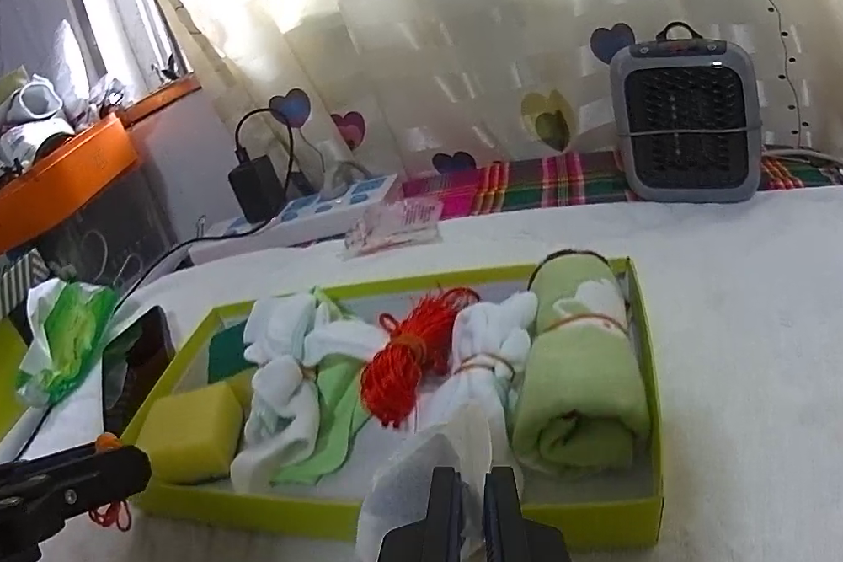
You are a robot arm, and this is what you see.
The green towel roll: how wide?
About 4.6 centimeters

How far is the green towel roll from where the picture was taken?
About 19.1 centimeters

